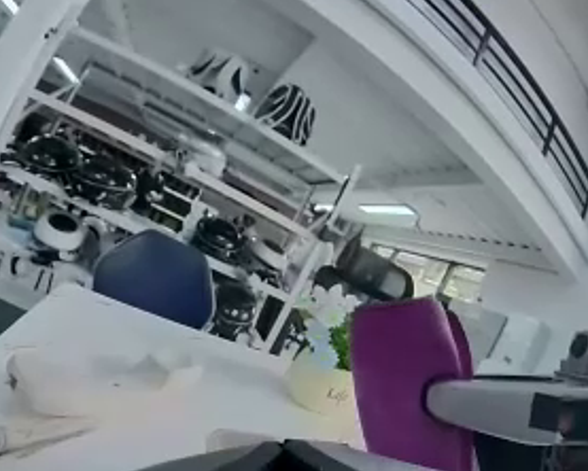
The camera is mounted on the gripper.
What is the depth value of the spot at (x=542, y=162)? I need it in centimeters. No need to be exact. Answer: 252 cm.
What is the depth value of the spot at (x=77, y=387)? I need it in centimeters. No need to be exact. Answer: 21 cm.
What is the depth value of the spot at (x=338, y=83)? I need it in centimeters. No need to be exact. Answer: 268 cm.
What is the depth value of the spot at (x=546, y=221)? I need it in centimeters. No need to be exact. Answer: 274 cm.
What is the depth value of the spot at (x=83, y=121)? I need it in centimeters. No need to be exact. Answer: 153 cm.
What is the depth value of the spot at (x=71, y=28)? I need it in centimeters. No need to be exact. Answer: 144 cm.
